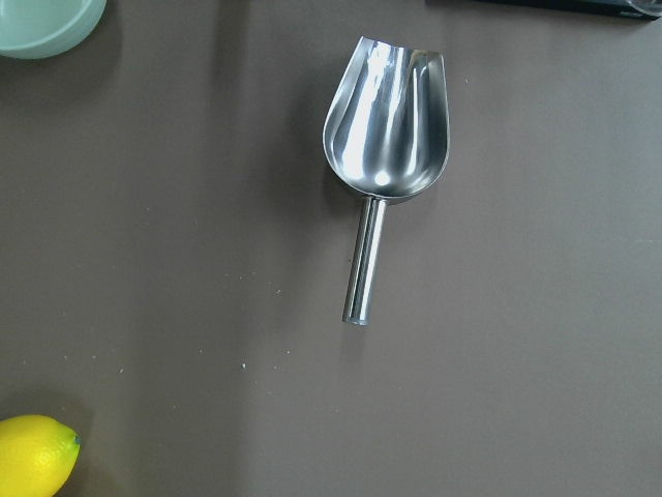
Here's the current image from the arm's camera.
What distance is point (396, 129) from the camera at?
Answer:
38.7 centimetres.
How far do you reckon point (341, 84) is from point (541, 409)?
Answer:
I'd say 31.0 centimetres.
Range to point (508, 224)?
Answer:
Depth: 40.5 centimetres.
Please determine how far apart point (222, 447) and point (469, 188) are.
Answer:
Best guess: 29.2 centimetres.
